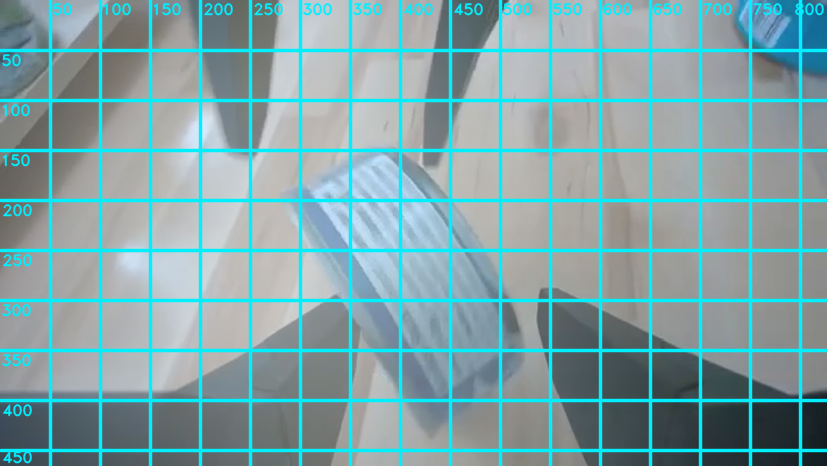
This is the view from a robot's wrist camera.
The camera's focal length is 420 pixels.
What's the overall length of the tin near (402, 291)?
Approximately 2.6 inches.
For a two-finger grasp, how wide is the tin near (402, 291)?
Approximately 1.3 inches.
